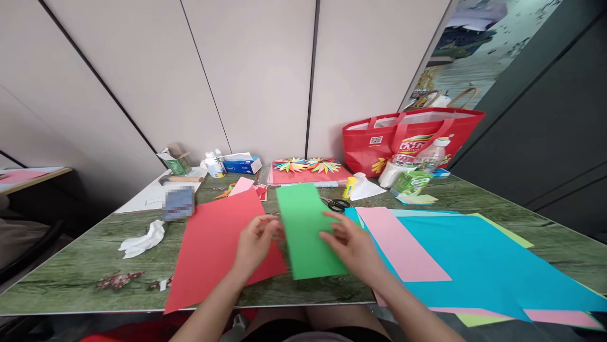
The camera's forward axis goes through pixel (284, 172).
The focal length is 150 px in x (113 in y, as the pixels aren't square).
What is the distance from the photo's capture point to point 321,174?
0.59 m

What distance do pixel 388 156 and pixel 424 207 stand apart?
242 mm

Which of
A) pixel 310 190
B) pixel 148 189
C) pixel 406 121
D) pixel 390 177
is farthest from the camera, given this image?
pixel 406 121

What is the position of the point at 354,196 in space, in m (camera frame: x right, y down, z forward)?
(0.231, 0.106, 0.495)

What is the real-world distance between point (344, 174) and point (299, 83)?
51.0cm

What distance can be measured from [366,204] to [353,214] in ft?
0.24

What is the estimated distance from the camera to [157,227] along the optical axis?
0.37 m

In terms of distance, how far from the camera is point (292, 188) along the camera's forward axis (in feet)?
1.09

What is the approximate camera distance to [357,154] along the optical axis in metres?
0.56

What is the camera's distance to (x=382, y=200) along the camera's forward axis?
0.48 metres

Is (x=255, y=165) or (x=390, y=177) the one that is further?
(x=255, y=165)

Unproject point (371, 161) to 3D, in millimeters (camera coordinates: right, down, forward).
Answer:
(323, -52, 554)

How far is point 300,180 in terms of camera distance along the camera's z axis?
1.863 ft

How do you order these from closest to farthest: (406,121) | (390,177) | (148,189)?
1. (390,177)
2. (148,189)
3. (406,121)

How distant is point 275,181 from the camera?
0.57m

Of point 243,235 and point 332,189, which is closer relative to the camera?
point 243,235

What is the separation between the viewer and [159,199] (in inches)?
19.69

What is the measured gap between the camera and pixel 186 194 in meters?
0.51

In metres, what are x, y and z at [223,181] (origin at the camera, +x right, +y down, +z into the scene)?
(-0.252, 0.050, 0.631)

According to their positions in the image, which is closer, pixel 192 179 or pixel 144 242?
pixel 144 242

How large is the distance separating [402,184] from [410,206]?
0.09 meters

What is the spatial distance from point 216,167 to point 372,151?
58.6 cm

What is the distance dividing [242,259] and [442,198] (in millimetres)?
621
